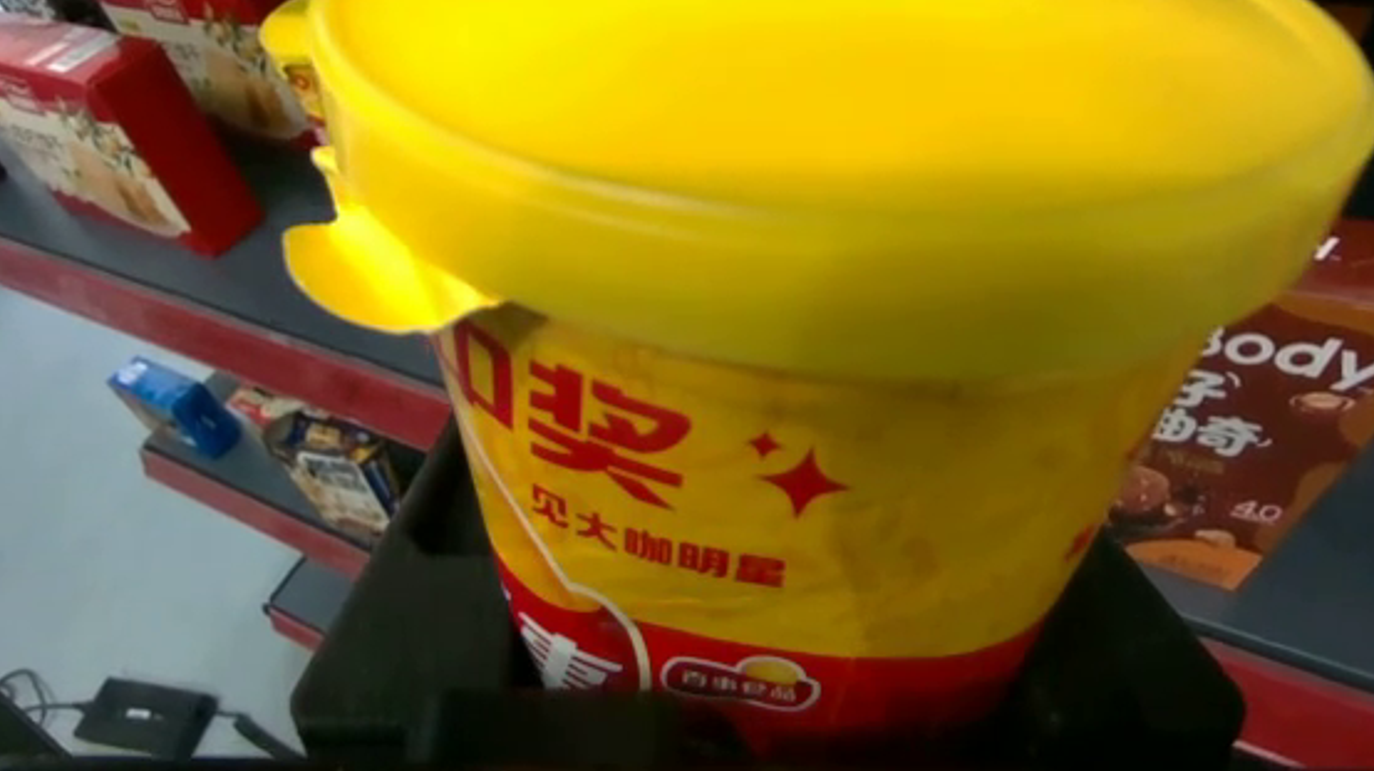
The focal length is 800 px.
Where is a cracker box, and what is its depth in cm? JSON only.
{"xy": [75, 85], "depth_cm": 49.8}
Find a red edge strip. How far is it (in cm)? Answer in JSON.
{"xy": [360, 392], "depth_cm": 51.7}
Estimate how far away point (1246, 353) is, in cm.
24.4
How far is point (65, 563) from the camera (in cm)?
165.7
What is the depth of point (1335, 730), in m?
0.321
